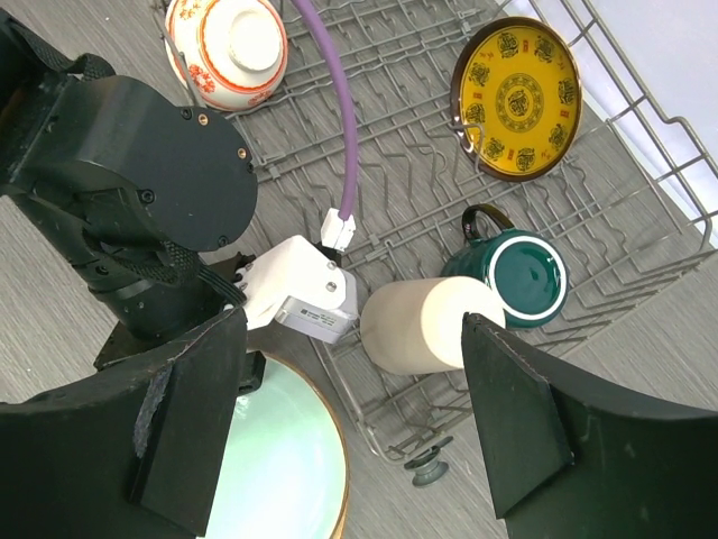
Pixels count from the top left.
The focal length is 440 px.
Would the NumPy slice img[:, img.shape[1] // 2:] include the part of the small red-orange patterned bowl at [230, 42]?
No
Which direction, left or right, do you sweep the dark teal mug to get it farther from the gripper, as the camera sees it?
Right
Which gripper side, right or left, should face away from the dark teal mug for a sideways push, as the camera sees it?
Left
